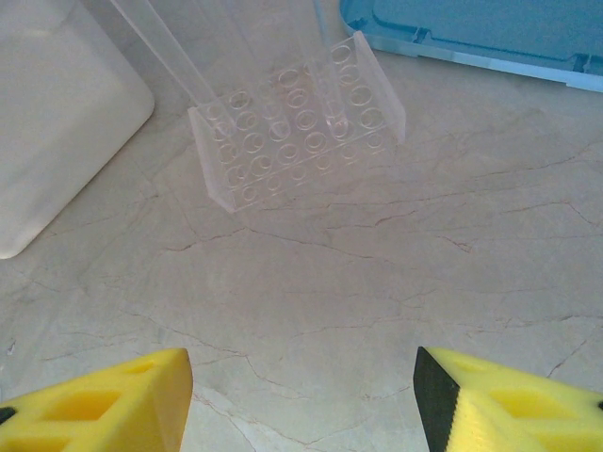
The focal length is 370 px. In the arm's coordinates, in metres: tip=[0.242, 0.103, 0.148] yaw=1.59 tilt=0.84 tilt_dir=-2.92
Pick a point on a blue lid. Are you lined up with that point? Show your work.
Blue lid: at (549, 40)
Spot straight below the gripper: (353, 366)
Offset right in the image ≈ 0.145 m
Offset up in the image ≈ 0.203 m
Image right, in the arm's axes = (cos(yaw), sin(yaw)) = (cos(1.59), sin(1.59)) = (-0.019, 1.000)
Image up, in the arm's axes = (-sin(yaw), cos(yaw)) = (-1.000, -0.019)
Move = offset right × image right + offset up × image up = 0.145 × (-0.019, 1.000) + 0.203 × (-1.000, -0.019) = (-0.206, 0.141) m
Goal = tip + move = (0.242, 0.103) + (-0.206, 0.141) = (0.036, 0.244) m
Length of the move = √((-0.206)² + 0.141²) = 0.250 m
Lined up (within 0.02 m)? 0.250 ≥ 0.02, so no
